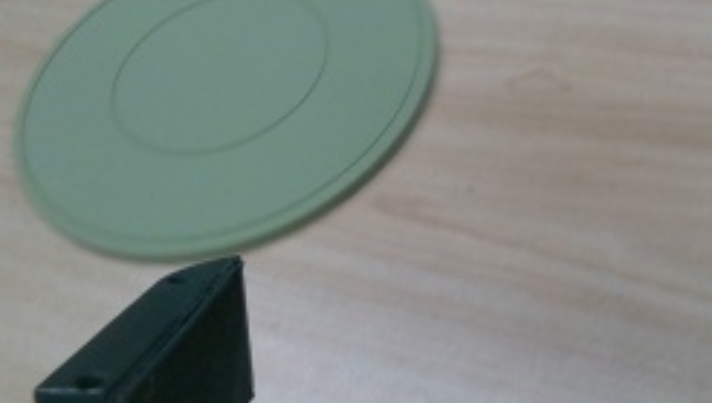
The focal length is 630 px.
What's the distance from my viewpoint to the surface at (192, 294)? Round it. 9 centimetres from the camera.
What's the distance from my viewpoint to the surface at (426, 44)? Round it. 23 centimetres from the camera.
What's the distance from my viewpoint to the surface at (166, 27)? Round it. 27 centimetres from the camera.
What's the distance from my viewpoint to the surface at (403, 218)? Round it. 19 centimetres from the camera.
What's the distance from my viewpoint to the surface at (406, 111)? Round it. 22 centimetres from the camera.
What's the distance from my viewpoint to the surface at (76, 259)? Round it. 22 centimetres from the camera.
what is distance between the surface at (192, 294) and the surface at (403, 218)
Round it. Straight line: 11 centimetres.
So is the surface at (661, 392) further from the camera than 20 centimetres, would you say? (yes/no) No.
